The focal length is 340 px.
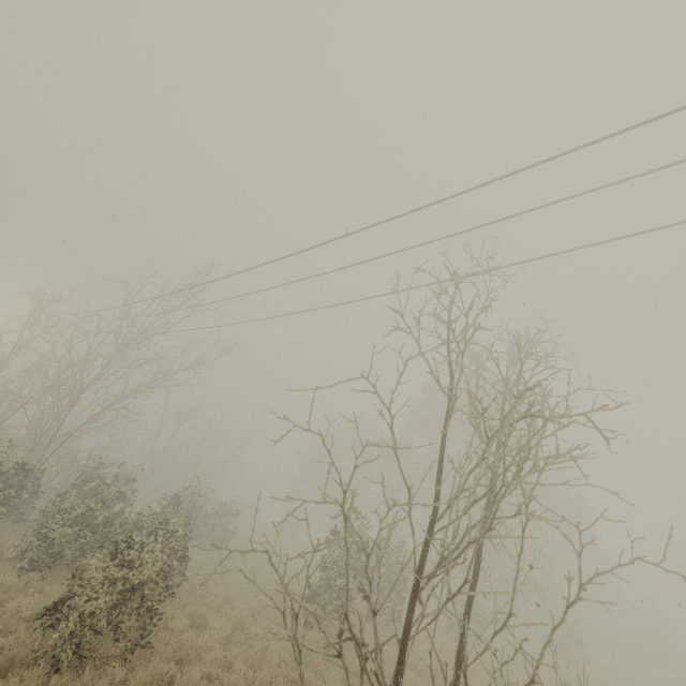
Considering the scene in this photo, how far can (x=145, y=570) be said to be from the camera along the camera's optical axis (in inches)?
312

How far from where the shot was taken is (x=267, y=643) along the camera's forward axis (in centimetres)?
1030

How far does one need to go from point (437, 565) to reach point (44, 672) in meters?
7.60

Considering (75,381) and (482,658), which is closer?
(482,658)

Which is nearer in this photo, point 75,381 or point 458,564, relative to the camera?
point 458,564

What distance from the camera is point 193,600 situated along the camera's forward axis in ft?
38.8

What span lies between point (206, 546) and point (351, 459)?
21.4 meters

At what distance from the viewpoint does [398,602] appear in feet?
50.2

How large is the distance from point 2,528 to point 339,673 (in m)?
13.9

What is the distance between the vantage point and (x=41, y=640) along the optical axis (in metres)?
6.98

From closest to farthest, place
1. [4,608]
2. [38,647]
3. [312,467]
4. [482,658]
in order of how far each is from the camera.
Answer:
[38,647]
[4,608]
[482,658]
[312,467]

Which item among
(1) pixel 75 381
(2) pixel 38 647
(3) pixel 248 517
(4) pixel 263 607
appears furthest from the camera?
(3) pixel 248 517

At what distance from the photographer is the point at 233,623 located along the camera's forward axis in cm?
1075

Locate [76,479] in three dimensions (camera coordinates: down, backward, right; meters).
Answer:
(6.39, -16.05, -12.46)

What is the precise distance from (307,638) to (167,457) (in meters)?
21.4

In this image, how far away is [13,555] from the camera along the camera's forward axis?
1085 centimetres

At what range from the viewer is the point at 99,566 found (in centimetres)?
771

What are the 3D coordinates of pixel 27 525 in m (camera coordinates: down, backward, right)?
(7.38, -13.86, -12.75)

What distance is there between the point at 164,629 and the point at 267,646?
119 inches

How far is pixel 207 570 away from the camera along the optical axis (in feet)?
52.5

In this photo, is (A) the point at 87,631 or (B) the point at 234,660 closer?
(A) the point at 87,631

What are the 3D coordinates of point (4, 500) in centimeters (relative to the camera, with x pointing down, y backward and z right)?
(521, -1138, -1122)
